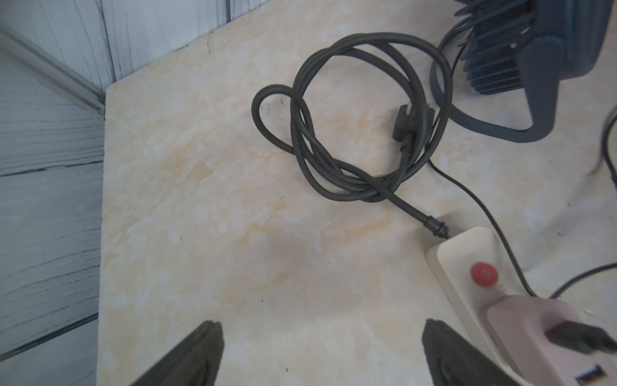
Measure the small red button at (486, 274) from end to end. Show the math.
Real size ≈ 1.8 cm
Endpoints: (471, 274), (497, 274)
Apparent size = 497 - 471 = 26 px
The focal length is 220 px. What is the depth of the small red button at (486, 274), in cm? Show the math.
Distance from the camera = focal length × real size / apparent size = 220 × 1.8 / 26 = 15.2 cm
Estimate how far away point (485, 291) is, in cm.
15.2
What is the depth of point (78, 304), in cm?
26.0
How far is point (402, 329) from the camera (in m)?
0.18
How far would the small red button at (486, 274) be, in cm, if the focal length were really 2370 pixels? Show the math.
Distance from the camera = focal length × real size / apparent size = 2370 × 1.8 / 26 = 164.1 cm
